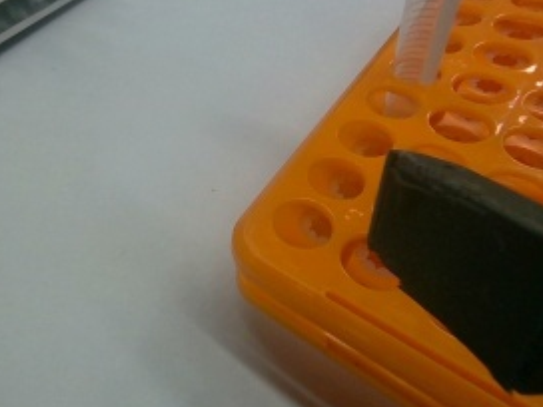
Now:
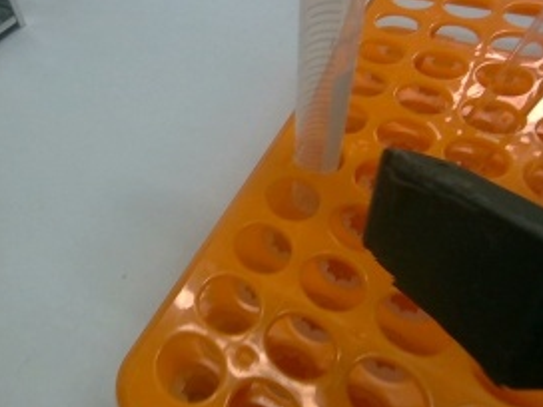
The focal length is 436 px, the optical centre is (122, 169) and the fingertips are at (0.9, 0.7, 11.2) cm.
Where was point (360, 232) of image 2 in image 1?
[460, 129]
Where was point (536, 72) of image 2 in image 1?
out of view
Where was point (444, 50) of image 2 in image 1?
out of view
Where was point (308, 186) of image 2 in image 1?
[408, 93]
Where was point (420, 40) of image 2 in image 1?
out of view
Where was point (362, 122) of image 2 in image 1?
[459, 47]
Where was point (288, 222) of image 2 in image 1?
[390, 119]
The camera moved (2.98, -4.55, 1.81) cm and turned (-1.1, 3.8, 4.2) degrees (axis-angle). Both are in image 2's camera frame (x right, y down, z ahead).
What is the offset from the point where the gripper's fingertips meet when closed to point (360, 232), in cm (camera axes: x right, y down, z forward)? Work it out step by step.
Same point in image 1: (460, 129)
Lens distortion: small
With the camera's turn undone = (460, 129) rotated by (1.1, -3.8, -4.2) degrees = (413, 100)
Shift in y = 100 - 232 = -132 px
Pixels from centre = 100 - 169 = -69 px
Depth = (focal length * move down - pixels from centre * move ahead) / shift = (436 * (-4.55) - (-69) * 1.81) / (-132) = (-1983.8 - (-124.89)) / (-132) = -1858.91 / (-132) = 14.1 cm
Right of the camera = (x - centre x) * depth / focal length = (360 - 122) * 14.1 / 436 = 7.7 cm
Down from the camera = (y - centre y) * depth / focal length = (232 - 169) * 14.1 / 436 = 2.0 cm
From the fingertips = (right, down, depth) - fingertips = (7.7, 2.0, 14.1) - (0.9, 0.7, 11.2) = (6.8, 1.3, 2.9) cm
Between the fingers? no
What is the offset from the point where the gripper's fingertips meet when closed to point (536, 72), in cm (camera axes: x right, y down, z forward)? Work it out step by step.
Same point in image 1: out of view, so can't triangulate
Depth by eye ≈ 16.5 cm
Right of the camera = (x - centre x) * depth / focal length = (536 - 122) * 16.5 / 436 = 15.7 cm
Down from the camera = (y - centre y) * depth / focal length = (72 - 169) * 16.5 / 436 = -3.7 cm
From the fingertips = (right, down, depth) - fingertips = (15.7, -3.7, 16.5) - (0.9, 0.7, 11.2) = (14.8, -4.4, 5.3) cm
Between the fingers? no
